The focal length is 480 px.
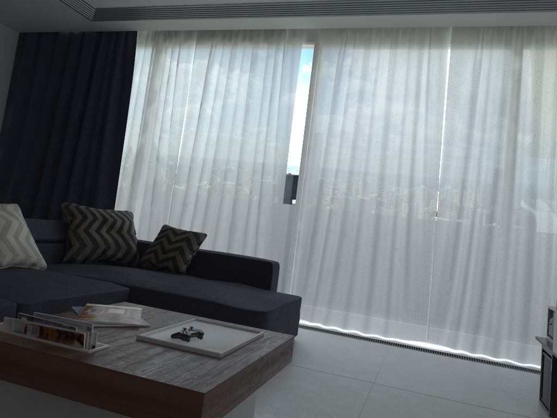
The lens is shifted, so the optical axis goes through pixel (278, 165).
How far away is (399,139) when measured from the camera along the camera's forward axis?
3987mm

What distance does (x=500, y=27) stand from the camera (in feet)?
12.8

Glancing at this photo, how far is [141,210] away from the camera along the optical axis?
466cm

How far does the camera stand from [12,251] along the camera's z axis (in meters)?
2.78

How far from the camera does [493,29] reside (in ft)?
12.7

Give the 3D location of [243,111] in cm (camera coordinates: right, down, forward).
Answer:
(-33, -52, 457)

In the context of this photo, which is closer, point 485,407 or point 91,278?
point 485,407

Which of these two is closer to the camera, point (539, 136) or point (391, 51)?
point (539, 136)

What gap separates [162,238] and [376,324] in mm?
1825

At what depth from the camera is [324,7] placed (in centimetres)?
387

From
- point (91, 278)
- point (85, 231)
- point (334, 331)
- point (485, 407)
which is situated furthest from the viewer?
point (334, 331)

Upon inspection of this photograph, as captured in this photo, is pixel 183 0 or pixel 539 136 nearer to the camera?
pixel 539 136

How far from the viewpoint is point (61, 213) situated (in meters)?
4.92

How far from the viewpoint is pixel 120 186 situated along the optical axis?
4.78m

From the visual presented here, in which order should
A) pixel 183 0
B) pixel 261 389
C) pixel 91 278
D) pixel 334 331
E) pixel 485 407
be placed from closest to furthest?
pixel 261 389, pixel 485 407, pixel 91 278, pixel 334 331, pixel 183 0

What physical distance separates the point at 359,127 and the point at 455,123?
30.2 inches

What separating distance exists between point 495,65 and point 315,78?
152 cm

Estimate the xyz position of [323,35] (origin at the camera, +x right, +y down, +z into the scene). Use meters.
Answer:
(0.41, -1.18, 4.35)

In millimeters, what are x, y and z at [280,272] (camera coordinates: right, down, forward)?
(17, 950, 4275)

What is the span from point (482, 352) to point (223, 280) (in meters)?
2.01

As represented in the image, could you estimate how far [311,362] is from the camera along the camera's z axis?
2827mm

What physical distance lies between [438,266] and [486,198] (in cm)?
64

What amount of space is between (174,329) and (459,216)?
8.69 ft
